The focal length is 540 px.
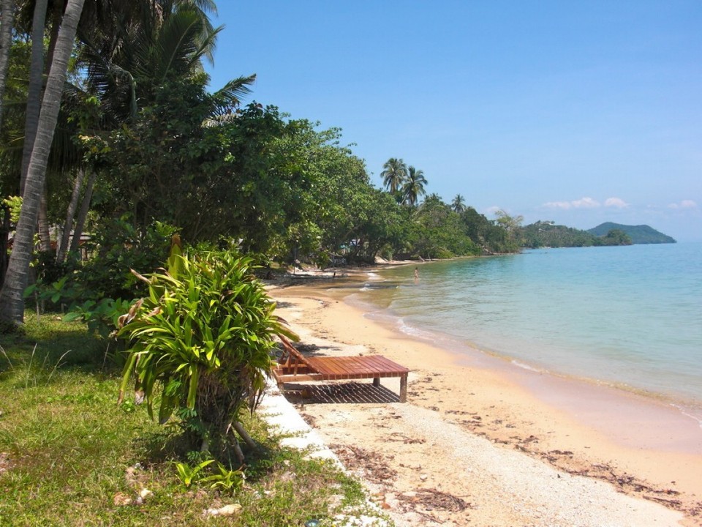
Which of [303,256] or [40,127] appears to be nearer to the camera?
[40,127]

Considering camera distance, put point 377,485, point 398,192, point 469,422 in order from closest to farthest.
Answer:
point 377,485 < point 469,422 < point 398,192

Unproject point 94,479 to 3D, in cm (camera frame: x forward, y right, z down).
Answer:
(352, -167, 141)

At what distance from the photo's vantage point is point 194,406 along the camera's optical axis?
350 centimetres

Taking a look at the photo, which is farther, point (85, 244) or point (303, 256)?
point (303, 256)

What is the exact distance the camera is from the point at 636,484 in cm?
569

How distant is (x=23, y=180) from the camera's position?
9922 mm

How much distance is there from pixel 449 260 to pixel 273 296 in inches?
1979

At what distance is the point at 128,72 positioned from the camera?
1202 centimetres

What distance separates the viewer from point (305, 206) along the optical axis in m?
11.2

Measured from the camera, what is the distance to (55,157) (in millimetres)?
12070

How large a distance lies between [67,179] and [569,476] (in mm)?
18755

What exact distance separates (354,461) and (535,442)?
2855 mm

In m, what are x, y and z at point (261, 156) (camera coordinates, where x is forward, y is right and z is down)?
(8.83, -1.46, -1.75)

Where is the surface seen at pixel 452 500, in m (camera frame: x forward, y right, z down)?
(4.55, 0.85, 1.99)

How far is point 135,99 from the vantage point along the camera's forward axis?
11391 mm

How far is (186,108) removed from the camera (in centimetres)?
953

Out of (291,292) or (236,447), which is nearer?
(236,447)

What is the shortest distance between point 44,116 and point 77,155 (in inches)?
185

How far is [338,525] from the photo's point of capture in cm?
329

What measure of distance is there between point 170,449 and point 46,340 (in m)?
5.22

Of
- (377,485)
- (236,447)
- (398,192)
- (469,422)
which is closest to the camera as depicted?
(236,447)

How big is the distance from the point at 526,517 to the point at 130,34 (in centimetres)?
1380
